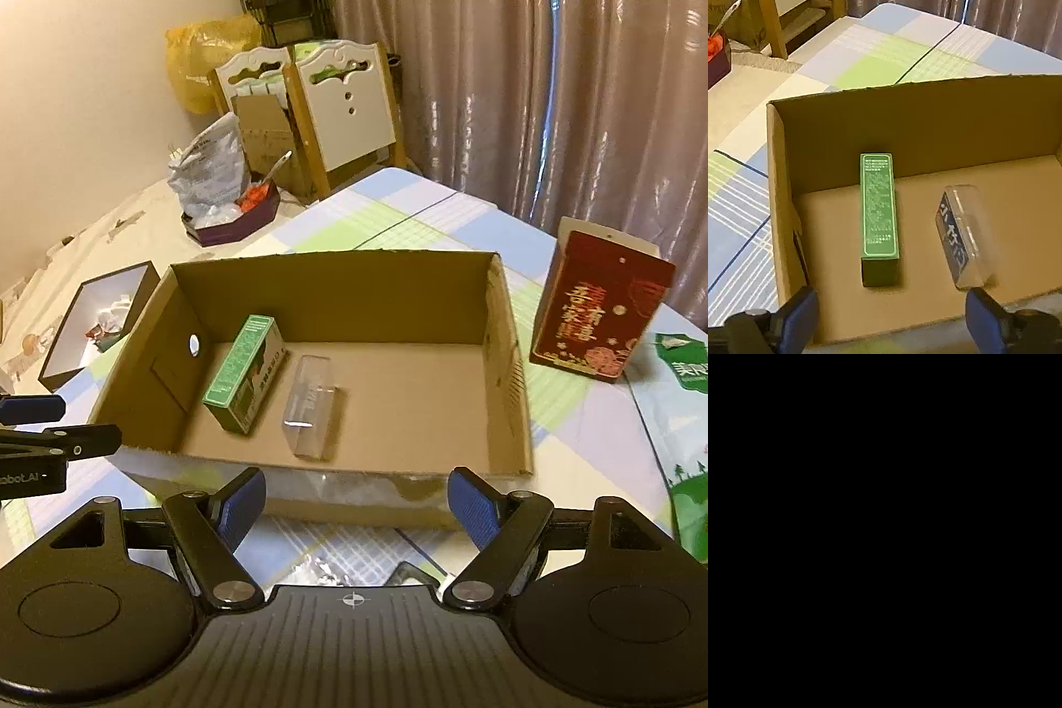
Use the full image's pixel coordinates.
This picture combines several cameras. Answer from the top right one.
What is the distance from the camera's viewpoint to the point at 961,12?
4.962ft

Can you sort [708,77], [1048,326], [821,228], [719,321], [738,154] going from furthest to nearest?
[708,77] → [738,154] → [821,228] → [719,321] → [1048,326]

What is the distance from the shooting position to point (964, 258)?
327mm

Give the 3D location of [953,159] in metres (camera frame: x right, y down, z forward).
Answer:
(0.076, -0.020, 0.430)

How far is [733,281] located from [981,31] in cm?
58.0

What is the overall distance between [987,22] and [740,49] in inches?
39.16

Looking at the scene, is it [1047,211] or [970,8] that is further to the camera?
[970,8]

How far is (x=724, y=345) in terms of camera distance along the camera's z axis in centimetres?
8.4

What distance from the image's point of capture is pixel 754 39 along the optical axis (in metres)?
1.123

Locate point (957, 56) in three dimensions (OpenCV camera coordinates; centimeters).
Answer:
(11.5, -19.6, 59.9)

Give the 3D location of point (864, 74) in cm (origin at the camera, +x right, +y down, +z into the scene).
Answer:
(-3.1, -15.0, 55.5)

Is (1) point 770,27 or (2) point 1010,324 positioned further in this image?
(1) point 770,27

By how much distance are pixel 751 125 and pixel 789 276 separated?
0.311 meters

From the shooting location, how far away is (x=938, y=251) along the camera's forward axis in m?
0.376

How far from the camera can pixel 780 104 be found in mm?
320

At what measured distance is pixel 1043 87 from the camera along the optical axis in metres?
0.373

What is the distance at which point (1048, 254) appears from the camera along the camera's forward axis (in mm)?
375

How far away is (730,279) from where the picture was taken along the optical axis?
1.131 feet

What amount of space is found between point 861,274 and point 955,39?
457 mm

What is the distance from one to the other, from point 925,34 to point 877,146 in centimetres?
33.9

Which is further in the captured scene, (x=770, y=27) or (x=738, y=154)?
(x=770, y=27)

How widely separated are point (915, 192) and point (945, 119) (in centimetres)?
8.9

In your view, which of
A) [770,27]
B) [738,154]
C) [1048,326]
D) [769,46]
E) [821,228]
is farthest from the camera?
[769,46]
